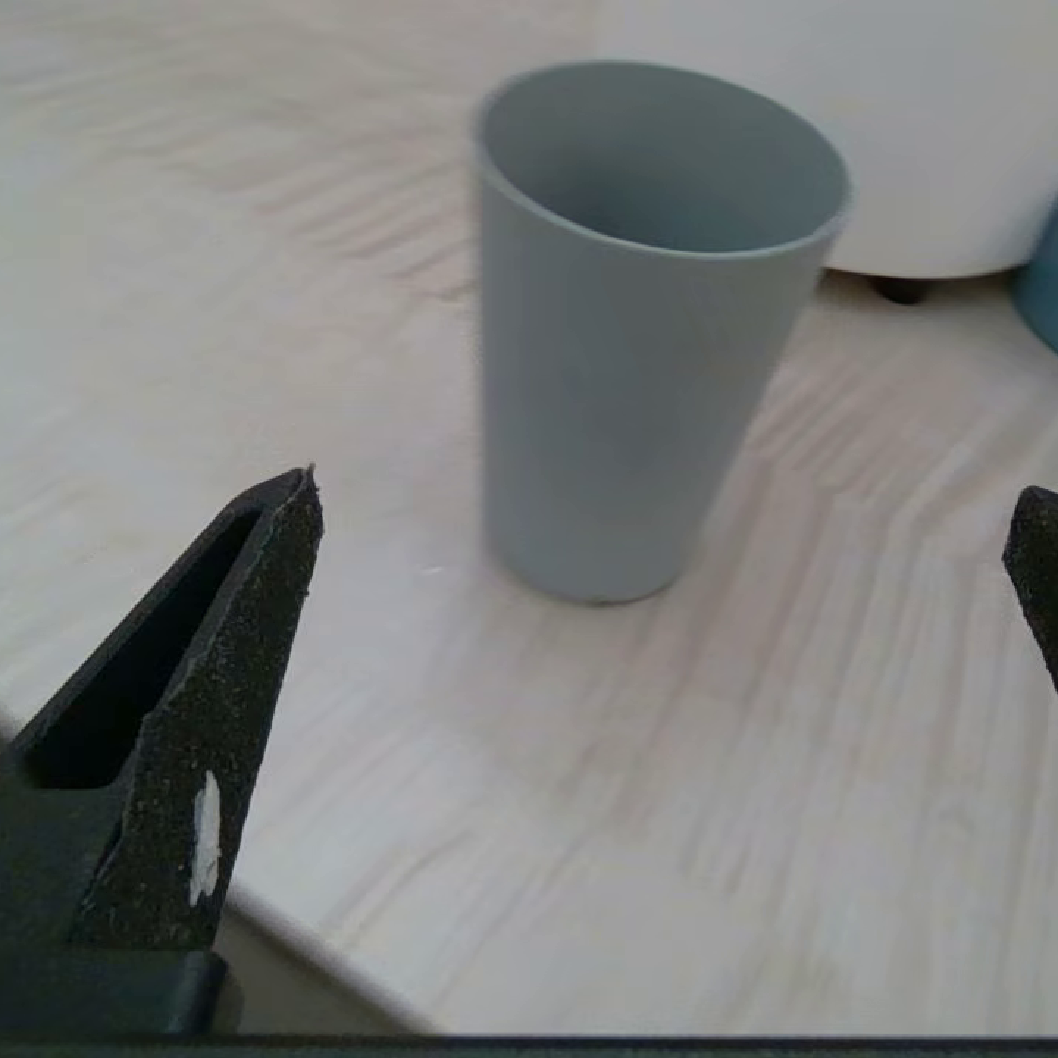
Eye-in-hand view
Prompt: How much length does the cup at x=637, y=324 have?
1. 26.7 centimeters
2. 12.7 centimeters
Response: 2.

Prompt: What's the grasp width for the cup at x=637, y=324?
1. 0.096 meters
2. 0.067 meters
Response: 2.

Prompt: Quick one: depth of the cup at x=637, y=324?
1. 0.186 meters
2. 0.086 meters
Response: 1.

